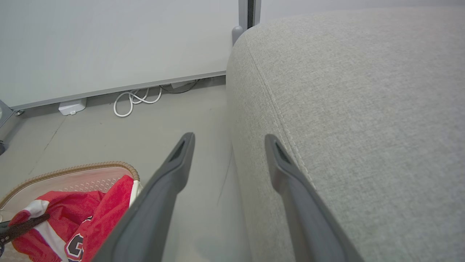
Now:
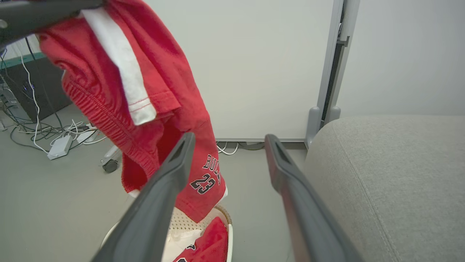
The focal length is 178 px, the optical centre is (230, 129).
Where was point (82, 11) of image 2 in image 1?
out of view
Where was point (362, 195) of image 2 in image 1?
[267, 105]
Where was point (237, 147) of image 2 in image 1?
[161, 92]
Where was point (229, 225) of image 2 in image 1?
[135, 181]
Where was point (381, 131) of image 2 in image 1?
[296, 26]
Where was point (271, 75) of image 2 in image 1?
out of view
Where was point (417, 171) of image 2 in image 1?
[335, 61]
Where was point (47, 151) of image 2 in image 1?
out of view
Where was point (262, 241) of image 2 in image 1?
[193, 186]
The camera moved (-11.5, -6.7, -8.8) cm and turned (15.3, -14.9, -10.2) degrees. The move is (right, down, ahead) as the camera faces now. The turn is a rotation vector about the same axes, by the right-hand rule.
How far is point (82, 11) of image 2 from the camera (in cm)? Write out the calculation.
Same point in image 1: out of view, so can't triangulate
Depth ≈ 11.6 cm
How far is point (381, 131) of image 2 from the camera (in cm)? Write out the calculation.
Same point in image 1: (296, 26)
Lens distortion: small
Corrected for the turn = (296, 26) rotated by (-15.3, 14.9, 10.2) degrees = (359, 89)
Shift in y = 89 - 131 = -42 px
Pixels from centre = 89 - 129 = -40 px
Depth = (focal length · move down - pixels from centre · move ahead) / shift = (178 · (-6.7) - (-40) · (-8.8)) / (-42) = (-1192.6 - 352) / (-42) = -1544.6 / (-42) = 36.8 cm
